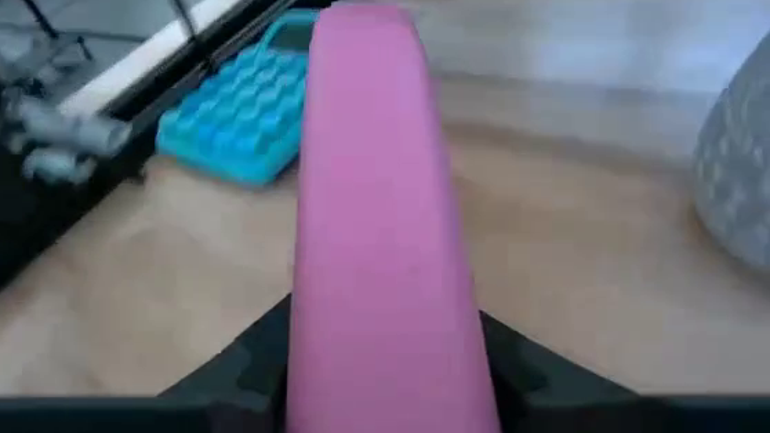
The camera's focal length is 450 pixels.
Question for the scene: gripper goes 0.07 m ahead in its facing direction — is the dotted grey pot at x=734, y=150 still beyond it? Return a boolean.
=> false
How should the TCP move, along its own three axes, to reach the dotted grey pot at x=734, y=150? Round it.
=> right 12 cm, up 3 cm and forward 4 cm
